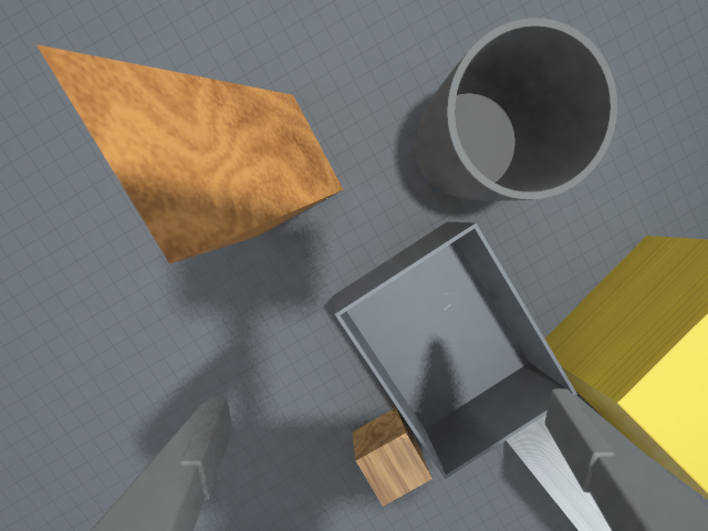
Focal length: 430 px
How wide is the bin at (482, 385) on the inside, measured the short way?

~7.6 centimeters

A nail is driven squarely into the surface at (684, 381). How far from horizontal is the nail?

~90 deg

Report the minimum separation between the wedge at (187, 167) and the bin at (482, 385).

~4.8 centimeters

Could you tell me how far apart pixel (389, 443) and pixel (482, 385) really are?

~7.0 centimeters

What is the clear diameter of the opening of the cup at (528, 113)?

~6.1 centimeters

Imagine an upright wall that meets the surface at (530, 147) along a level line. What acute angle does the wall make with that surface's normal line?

~85 deg

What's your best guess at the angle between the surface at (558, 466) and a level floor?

~90 deg

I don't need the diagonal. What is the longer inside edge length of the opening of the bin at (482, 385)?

~9.9 centimeters

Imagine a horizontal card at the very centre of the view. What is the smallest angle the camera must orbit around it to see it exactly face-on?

~8 deg

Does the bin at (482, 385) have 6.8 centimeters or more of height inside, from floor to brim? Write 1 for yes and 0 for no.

0

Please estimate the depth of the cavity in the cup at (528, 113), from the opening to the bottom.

~7.5 centimeters

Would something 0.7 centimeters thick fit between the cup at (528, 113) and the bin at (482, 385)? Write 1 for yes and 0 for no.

1

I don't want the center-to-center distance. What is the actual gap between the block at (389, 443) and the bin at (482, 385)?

~0.5 centimeters

